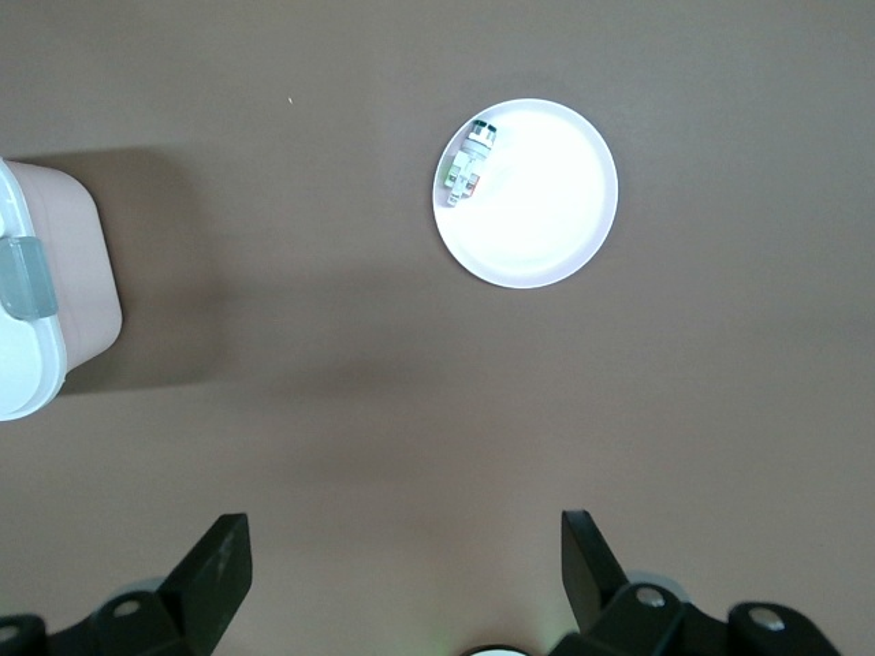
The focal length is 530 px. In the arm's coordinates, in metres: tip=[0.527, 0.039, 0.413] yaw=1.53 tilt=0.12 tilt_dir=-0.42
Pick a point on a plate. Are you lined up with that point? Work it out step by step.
Plate: pixel (536, 219)
Where the gripper would land: (443, 298)
Offset right in the image ≈ 0.097 m
Offset up in the image ≈ 0.082 m
Image right, in the arm's axes = (cos(yaw), sin(yaw)) = (cos(1.53), sin(1.53)) = (0.041, 0.999)
Image up, in the arm's axes = (-sin(yaw), cos(yaw)) = (-0.999, 0.041)
Move = offset right × image right + offset up × image up = 0.097 × (0.041, 0.999) + 0.082 × (-0.999, 0.041) = (-0.078, 0.100) m
Goal = tip + move = (0.527, 0.039) + (-0.078, 0.100) = (0.449, 0.139) m
Distance to move = √((-0.078)² + 0.100²) = 0.127 m
Lined up (within 0.02 m)? 0.127 ≥ 0.02, so no
